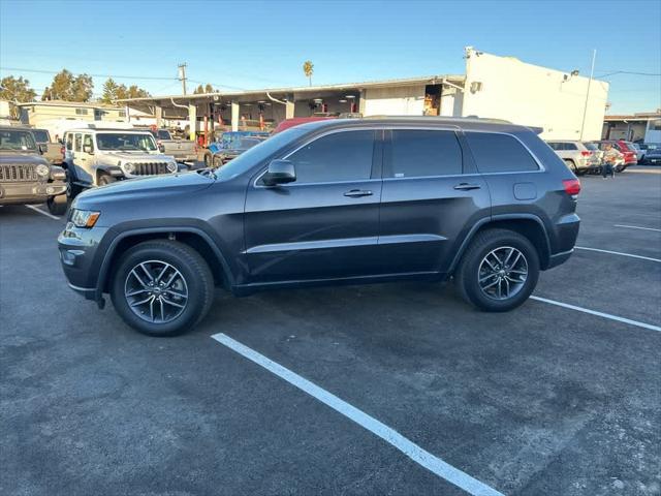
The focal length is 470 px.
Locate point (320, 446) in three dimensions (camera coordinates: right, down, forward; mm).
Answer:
(-57, 1156, 2754)

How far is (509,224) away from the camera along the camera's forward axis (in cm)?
484

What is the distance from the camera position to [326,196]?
4152mm

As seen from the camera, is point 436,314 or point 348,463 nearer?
point 348,463

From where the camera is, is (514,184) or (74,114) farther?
(74,114)

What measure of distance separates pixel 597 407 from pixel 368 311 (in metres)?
2.21

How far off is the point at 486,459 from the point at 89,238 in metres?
3.44

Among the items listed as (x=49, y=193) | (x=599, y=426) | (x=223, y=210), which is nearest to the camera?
(x=599, y=426)

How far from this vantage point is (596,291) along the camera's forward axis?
565cm

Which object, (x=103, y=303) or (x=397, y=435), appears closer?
(x=397, y=435)

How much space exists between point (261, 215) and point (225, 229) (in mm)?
330

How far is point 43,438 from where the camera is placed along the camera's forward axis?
2787mm

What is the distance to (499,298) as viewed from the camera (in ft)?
15.9

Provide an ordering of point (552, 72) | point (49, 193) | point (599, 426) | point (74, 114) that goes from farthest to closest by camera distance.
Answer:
point (74, 114) > point (552, 72) > point (49, 193) > point (599, 426)

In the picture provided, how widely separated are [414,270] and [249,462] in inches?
98.5

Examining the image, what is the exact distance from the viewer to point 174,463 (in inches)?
102

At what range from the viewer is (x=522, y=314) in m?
4.87

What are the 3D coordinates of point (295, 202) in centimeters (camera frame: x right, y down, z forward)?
(-30, -40, 409)

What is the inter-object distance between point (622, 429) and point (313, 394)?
77.9 inches

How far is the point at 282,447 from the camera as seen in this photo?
8.97 ft

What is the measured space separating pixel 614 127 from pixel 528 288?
7307cm

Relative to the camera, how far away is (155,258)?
4.05m

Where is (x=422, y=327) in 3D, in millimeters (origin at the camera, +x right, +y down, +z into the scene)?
(876, 749, 4492)
